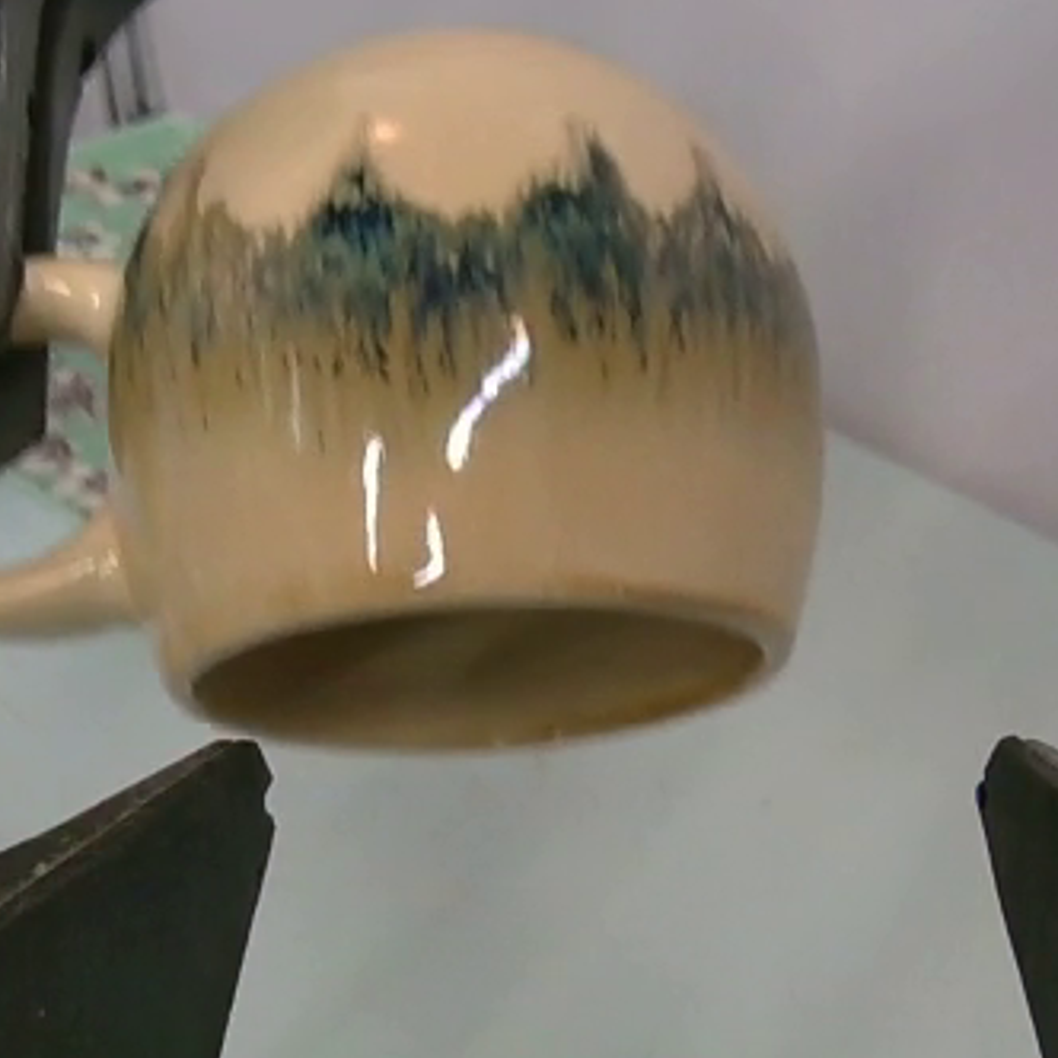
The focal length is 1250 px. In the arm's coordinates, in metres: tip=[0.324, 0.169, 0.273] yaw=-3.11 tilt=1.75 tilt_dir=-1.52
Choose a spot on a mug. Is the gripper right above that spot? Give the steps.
Mug: at (450, 333)
Spot straight below the gripper: below the picture
Offset right in the picture ≈ -0.023 m
Offset up in the picture ≈ 0.024 m
Picture right, in the arm's axes = (cos(yaw), sin(yaw)) = (cos(-3.11), sin(-3.11)) = (-1.000, -0.032)
Picture up, in the arm's axes = (-sin(yaw), cos(yaw)) = (0.032, -1.000)
Move = offset right × picture right + offset up × picture up = -0.023 × (-1.000, -0.032) + 0.024 × (0.032, -1.000) = (0.024, -0.023) m
Target = tip + move = (0.324, 0.169) + (0.024, -0.023) = (0.348, 0.146) m
Length of the move = √(0.024² + (-0.023)²) = 0.033 m
Lined up (within 0.02 m)? 0.033 ≥ 0.02, so no
